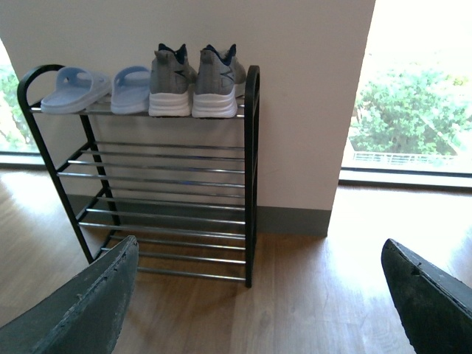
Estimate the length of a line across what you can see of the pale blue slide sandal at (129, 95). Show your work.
True span ~ 9.8 cm
Edges: (129, 113), (131, 66)
Span in pixels = sqrt((131 - 129)**2 + (113 - 66)**2) = 47 px
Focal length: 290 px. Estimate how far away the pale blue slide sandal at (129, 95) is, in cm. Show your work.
Depth = focal length * true span / span in pixels = 290 * 9.8 / 47 = 60.5 cm
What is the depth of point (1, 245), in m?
1.065
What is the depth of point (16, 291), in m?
0.891
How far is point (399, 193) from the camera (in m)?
1.221
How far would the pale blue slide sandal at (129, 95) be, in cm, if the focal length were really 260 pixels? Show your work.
Depth = focal length * true span / span in pixels = 260 * 9.8 / 47 = 54.2 cm
